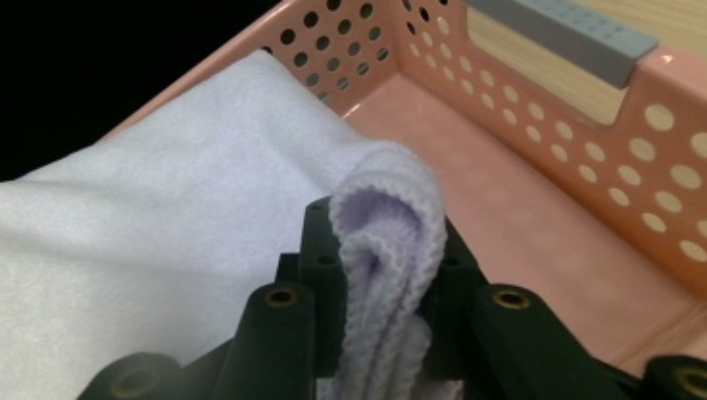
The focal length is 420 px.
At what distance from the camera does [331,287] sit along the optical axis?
0.255 feet

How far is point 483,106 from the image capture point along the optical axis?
0.727 feet

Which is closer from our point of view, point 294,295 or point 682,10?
point 294,295

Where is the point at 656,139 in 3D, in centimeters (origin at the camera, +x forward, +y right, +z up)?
(14.0, 9.8, 2.0)

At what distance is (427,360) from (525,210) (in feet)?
0.467

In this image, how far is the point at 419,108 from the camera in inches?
10.02

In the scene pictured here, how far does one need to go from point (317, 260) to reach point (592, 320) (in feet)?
0.472

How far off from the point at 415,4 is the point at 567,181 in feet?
0.379

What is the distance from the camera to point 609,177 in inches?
6.66

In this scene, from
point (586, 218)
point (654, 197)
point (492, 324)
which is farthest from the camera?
point (586, 218)

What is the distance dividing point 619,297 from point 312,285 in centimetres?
15.1

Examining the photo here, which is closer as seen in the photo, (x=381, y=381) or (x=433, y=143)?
(x=381, y=381)

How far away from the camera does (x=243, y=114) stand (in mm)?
178

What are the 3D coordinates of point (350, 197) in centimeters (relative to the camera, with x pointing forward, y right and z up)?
(8.7, -0.1, 0.1)

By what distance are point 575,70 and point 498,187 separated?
0.280 feet

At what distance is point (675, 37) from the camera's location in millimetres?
227

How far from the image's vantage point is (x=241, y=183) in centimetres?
16.7

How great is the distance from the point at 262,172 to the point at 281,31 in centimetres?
9.3

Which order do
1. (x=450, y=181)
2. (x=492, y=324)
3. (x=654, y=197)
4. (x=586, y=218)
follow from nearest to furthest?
(x=492, y=324), (x=654, y=197), (x=586, y=218), (x=450, y=181)

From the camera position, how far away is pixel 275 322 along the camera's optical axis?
0.064 metres

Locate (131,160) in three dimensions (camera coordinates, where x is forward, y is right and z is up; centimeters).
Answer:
(17.3, -9.4, 1.7)

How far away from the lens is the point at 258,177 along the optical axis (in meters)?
0.167
